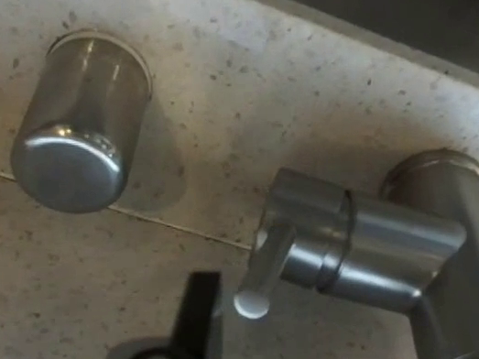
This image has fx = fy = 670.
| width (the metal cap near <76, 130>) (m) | 0.041 |
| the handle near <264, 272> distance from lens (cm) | 22.0 |
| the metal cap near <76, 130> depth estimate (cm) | 23.7 |
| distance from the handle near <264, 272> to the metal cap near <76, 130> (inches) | 3.3 |
